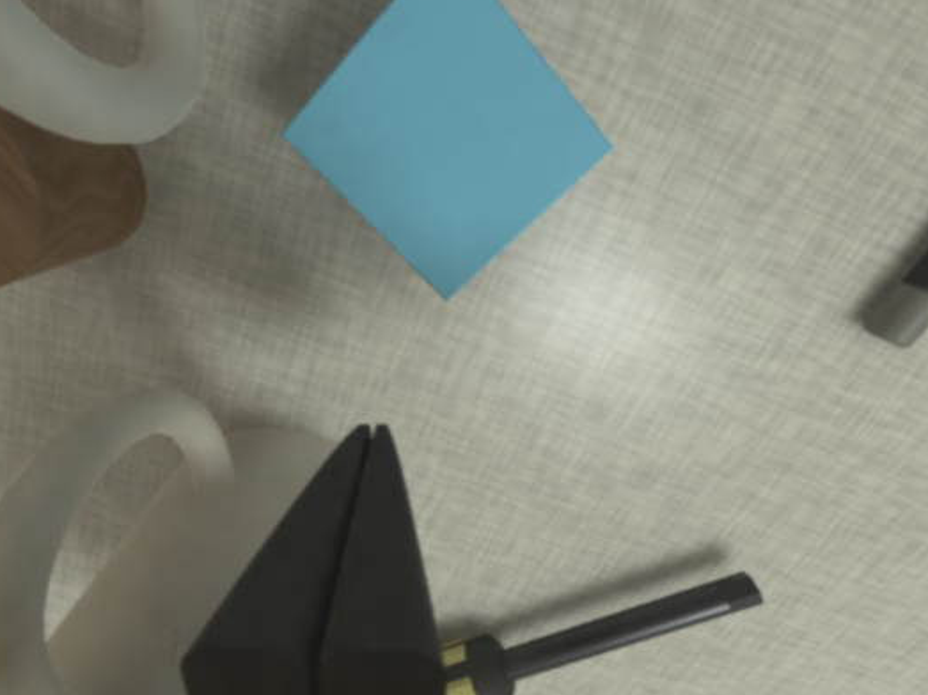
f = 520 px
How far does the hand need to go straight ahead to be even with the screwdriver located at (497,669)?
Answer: About 2.5 centimeters
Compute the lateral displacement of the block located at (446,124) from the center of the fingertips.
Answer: Right: 1.3 centimeters
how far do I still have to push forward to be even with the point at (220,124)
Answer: About 4.2 centimeters
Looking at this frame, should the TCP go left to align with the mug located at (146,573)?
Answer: Yes
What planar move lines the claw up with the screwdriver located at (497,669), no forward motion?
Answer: Right: 3.6 centimeters / down: 10.1 centimeters
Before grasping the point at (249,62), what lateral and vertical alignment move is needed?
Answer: Left: 3.1 centimeters / up: 7.3 centimeters
